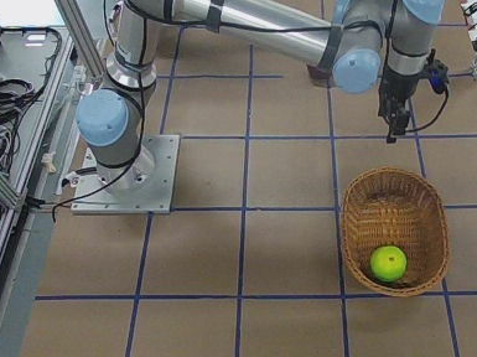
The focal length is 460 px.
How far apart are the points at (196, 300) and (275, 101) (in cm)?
65.8
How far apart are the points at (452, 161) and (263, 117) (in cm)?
55.1
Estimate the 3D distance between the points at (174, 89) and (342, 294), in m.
0.817
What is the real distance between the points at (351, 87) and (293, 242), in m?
0.449
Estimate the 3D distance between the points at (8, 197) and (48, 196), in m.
0.213
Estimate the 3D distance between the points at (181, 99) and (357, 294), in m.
0.785
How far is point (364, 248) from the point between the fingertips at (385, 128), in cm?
28.8
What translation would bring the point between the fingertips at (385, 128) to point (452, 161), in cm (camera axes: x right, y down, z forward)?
22.3, 5.1, 18.2
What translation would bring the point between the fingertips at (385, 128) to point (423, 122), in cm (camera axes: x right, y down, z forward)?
16.0, -7.3, 24.7
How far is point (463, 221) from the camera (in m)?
1.156
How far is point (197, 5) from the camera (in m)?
0.733
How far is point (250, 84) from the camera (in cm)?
140.3
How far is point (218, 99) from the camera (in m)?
1.373
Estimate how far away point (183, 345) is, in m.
1.007
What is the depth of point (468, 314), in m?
1.034
